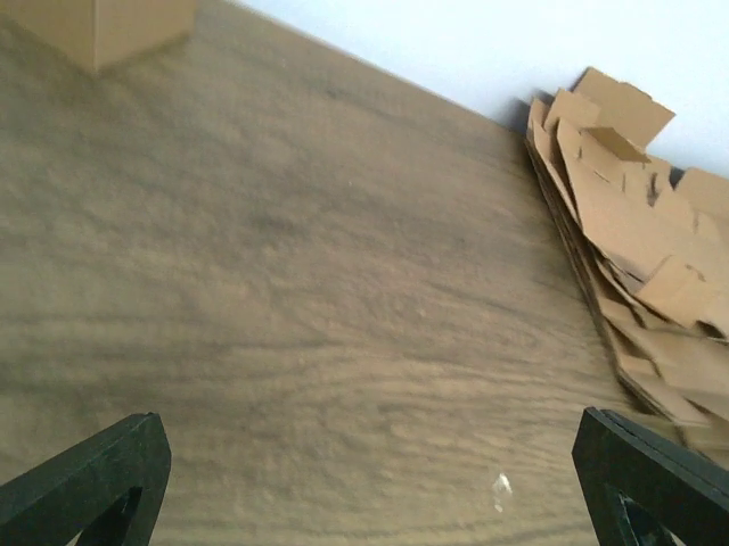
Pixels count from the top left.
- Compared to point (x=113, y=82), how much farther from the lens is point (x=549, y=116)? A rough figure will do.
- 10 in
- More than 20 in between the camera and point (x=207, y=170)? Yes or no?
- no
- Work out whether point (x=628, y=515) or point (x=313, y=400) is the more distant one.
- point (x=313, y=400)
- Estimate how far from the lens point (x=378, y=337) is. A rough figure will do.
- 12 in
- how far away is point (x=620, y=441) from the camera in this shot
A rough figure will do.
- 3 in
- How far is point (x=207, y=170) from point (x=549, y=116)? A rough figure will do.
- 17 in
